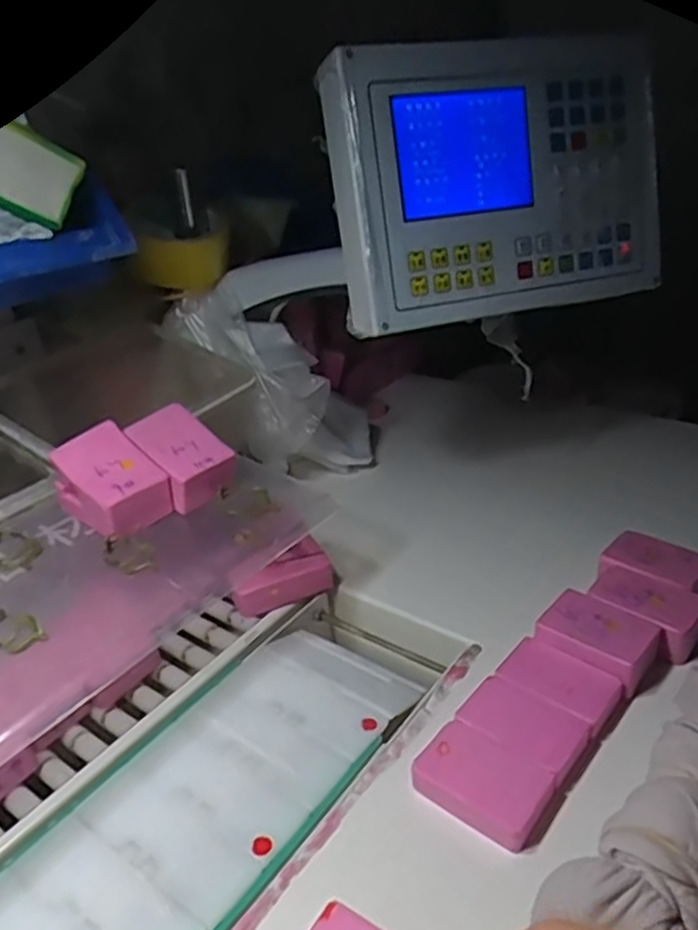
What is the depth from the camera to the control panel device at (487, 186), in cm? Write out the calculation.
Opposite edges: (331, 181), (656, 181)
Real size across the view ≈ 24.0 cm
Size in the image = 656 − 331 = 325 px
Focal length ≈ 710 px
Distance from the camera = focal length × real size / size in the image = 710 × 24.0 / 325 = 52.4 cm
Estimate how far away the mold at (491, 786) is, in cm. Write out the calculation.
Opposite edges: (425, 748), (540, 820)
Real size across the view ≈ 7.6 cm
Size in the image = √((540 − 425)² + (820 − 748)²) = 136 px
Distance from the camera = focal length × real size / size in the image = 710 × 7.6 / 136 = 39.7 cm
